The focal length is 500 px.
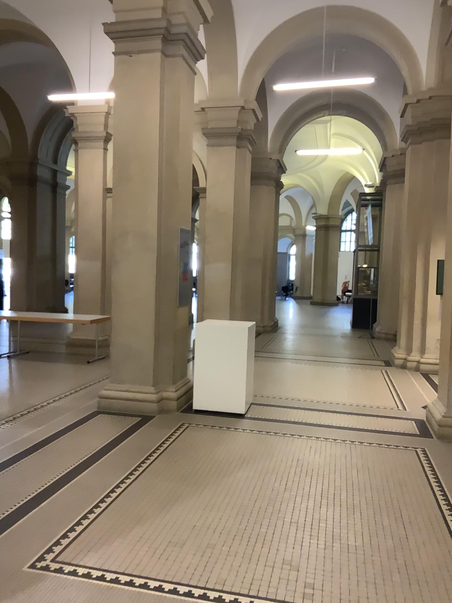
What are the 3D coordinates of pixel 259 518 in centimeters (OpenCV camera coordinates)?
(22, 143, 322)

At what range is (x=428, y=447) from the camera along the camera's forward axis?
462 centimetres

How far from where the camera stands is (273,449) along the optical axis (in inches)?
176

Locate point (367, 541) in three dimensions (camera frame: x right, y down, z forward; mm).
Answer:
(842, 1461, 2988)

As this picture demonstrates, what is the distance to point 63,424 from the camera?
16.3 ft

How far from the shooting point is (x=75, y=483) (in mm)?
3652

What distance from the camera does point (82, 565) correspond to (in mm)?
2658

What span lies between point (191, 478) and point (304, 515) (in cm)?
95

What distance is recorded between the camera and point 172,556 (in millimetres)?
2770

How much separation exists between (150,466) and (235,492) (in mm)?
795

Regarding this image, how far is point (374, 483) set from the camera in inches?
151

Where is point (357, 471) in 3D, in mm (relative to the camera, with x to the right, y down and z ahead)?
(1065, 1412, 4047)

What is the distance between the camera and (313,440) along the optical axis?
15.6 feet

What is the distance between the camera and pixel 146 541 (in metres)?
2.91
